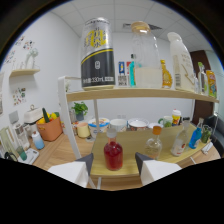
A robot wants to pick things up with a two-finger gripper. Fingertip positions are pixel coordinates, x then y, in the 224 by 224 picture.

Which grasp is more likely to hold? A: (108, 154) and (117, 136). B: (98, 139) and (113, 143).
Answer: A

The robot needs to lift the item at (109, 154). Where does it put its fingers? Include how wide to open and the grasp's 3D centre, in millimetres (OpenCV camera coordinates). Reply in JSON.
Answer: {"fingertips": [[98, 147], [126, 142]], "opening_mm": 53, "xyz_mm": [1, 60, 152]}

